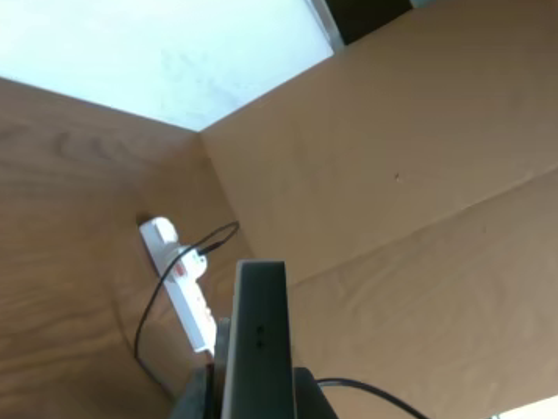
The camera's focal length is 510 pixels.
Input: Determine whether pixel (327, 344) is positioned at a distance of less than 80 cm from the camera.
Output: no
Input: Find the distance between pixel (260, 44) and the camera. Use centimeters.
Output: roughly 87.1 cm
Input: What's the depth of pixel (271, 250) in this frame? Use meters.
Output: roughly 1.142 m
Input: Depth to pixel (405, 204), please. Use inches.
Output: roughly 41.3 in
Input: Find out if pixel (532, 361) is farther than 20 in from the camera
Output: yes
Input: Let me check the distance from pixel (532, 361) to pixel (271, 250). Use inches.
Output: roughly 22.5 in
